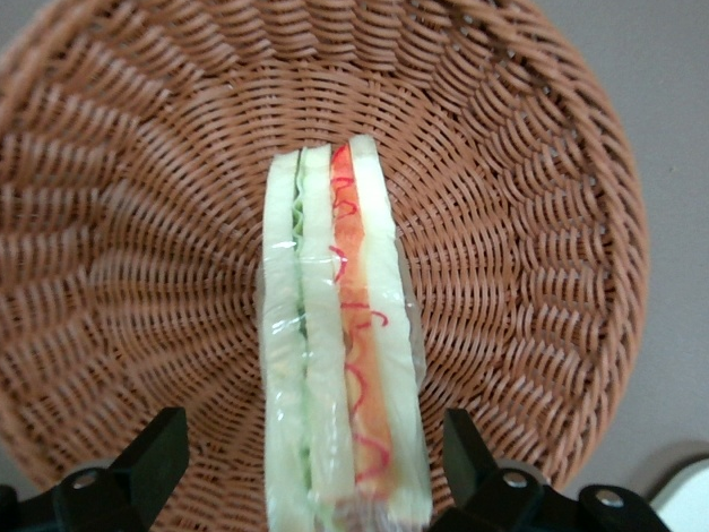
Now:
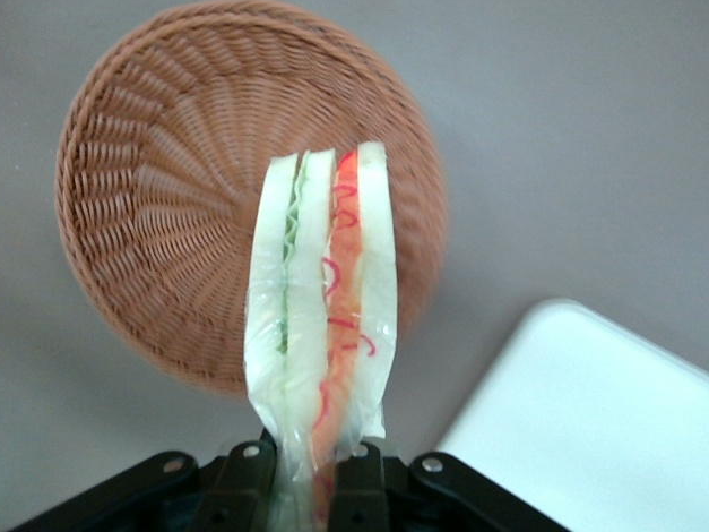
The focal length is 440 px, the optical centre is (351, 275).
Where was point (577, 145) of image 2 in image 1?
out of view
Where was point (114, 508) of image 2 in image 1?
on the gripper
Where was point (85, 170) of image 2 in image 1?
[11, 182]
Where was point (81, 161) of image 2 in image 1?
[7, 166]
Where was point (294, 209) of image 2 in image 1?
moved
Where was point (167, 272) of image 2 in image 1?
[137, 362]
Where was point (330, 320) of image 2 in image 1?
moved
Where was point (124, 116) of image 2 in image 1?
[102, 98]
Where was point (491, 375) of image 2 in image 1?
out of view
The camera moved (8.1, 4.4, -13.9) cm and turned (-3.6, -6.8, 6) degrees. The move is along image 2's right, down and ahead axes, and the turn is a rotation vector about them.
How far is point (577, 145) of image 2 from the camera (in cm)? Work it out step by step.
Same point in image 1: out of view, so can't triangulate
Depth ≈ 34.4 cm
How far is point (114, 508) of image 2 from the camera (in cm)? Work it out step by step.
Same point in image 1: it moves with the camera, so can't triangulate
Depth ≈ 9.3 cm
